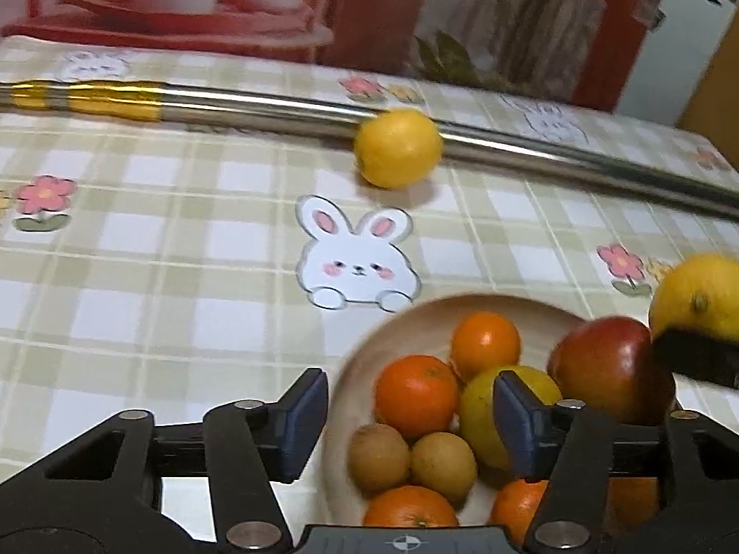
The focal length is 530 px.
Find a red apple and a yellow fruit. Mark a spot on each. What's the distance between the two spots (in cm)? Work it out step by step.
Red apple: at (602, 366), depth ≈ 22.7 cm
Yellow fruit: at (400, 142), depth ≈ 33.8 cm
Gap across the image ≈ 15.7 cm
Depth gap = 33.8 − 22.7 = 11.1 cm
Total distance = √(gap across the image² + depth gap²) = √(15.7² + 11.1²) = 19.2 cm
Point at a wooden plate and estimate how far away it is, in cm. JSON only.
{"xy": [423, 328], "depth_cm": 25.9}
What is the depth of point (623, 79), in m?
0.80
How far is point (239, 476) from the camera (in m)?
0.08
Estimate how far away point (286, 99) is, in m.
0.37
